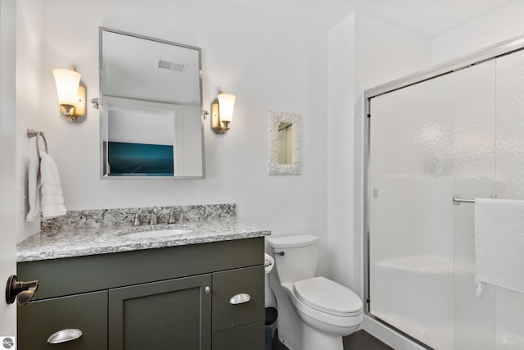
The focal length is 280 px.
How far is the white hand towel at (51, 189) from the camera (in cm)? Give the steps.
Opposite edges: (42, 151), (54, 217)
Actual span ≈ 33.6 cm
Span in the image = √((54 − 42)² + (217 − 151)²) = 67 px
Depth = focal length × actual span / span in the image = 280 × 33.6 / 67 = 140.4 cm
